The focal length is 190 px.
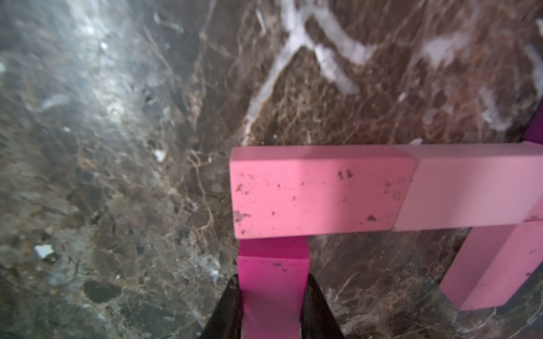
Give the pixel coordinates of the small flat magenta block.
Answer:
(273,305)

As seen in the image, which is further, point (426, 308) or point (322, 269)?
point (426, 308)

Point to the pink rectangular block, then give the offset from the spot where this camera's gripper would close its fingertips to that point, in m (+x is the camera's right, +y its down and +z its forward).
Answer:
[320,191], offset (0.016, -0.045, -0.032)

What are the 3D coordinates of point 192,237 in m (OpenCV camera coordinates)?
(-0.034, 0.027, 0.085)

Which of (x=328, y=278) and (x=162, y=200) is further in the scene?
(x=328, y=278)

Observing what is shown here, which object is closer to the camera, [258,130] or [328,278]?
[258,130]

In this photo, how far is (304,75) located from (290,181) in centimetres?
3.2

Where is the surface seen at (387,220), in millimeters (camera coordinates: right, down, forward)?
(45, 16, 72)

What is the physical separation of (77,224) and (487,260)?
0.618 ft

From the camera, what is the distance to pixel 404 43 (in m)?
0.061

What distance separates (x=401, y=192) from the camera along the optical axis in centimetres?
6.7

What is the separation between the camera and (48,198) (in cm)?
7.0

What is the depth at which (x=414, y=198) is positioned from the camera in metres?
0.069

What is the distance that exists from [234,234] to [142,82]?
0.063 m

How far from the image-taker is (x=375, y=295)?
4.72 inches

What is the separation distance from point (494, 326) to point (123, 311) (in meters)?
0.275

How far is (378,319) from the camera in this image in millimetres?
133

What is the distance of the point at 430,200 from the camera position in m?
0.070

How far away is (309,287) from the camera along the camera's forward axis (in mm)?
82
